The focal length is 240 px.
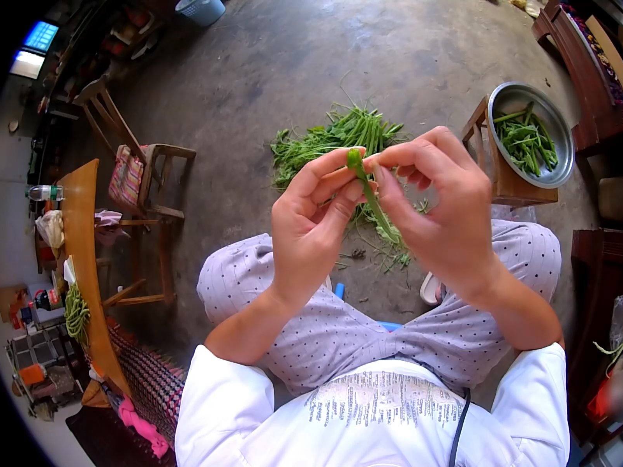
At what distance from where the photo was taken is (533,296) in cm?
16.6

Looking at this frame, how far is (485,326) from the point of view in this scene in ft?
0.898

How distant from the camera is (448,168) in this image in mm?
125

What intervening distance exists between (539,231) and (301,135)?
798 mm

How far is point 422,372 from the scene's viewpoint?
1.144 ft

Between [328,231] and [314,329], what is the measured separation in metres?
0.278

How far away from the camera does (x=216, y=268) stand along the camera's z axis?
33.6 centimetres

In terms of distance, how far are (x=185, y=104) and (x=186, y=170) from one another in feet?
1.303

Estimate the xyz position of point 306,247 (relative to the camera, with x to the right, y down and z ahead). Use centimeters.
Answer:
(-0.4, 1.1, 18.3)

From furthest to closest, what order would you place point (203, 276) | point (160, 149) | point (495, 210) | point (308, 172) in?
point (160, 149) → point (495, 210) → point (203, 276) → point (308, 172)

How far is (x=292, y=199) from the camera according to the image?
0.184 m

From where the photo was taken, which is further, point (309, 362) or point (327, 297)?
point (327, 297)

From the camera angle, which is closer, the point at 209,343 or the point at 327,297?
the point at 209,343

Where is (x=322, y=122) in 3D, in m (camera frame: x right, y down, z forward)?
(0.032, -0.409, 0.815)

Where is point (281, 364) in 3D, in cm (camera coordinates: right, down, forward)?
(-5.7, 22.6, 37.1)

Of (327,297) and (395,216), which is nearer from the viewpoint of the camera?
(395,216)

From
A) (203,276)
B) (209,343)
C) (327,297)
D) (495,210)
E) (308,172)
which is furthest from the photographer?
(495,210)

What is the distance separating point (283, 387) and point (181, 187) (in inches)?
39.40

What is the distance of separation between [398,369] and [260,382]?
24.2 cm

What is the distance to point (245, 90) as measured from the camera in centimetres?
92.3

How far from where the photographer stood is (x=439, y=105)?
69.0cm

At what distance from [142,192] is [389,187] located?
94.1 centimetres

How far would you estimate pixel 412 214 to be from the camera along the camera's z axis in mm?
152
